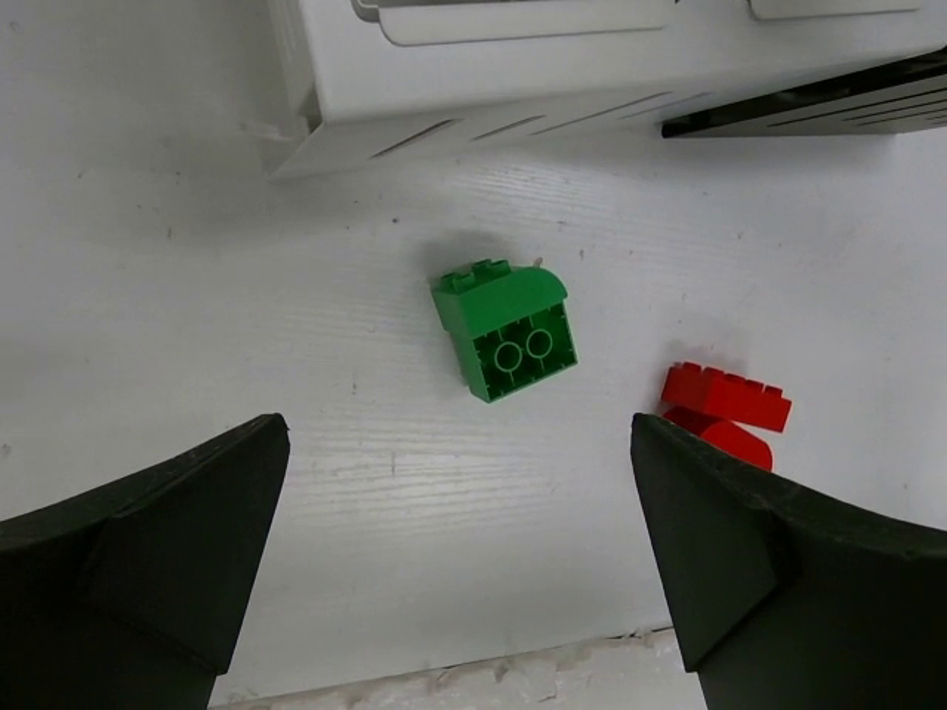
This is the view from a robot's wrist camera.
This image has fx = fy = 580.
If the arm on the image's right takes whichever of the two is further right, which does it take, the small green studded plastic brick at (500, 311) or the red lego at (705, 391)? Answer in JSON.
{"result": "the red lego"}

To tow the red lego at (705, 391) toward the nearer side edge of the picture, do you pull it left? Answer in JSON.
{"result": "no"}

